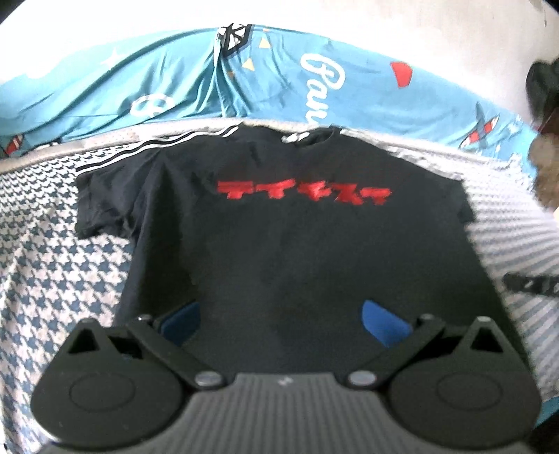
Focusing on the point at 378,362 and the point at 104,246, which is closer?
the point at 378,362

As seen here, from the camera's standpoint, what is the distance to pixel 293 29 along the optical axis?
373mm

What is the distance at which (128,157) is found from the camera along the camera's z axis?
0.285 meters

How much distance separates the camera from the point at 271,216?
0.829ft

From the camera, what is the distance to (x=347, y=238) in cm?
25.2

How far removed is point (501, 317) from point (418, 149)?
0.358 m

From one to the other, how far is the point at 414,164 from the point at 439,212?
11.4cm

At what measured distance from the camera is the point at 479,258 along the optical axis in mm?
265

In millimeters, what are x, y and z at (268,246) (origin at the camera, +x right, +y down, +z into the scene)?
(-16, 5, 230)

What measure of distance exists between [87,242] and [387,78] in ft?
1.745

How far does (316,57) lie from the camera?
0.354 m

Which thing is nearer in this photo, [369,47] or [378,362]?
[378,362]

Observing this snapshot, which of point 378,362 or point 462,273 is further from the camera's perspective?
point 462,273

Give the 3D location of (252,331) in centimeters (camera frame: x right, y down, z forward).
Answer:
(-2.4, 6.5, 17.8)

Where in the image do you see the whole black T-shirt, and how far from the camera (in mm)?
(297,244), 237 mm

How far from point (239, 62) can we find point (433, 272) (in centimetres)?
39.5

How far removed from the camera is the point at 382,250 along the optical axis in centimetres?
24.9

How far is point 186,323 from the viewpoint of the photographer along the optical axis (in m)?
0.111
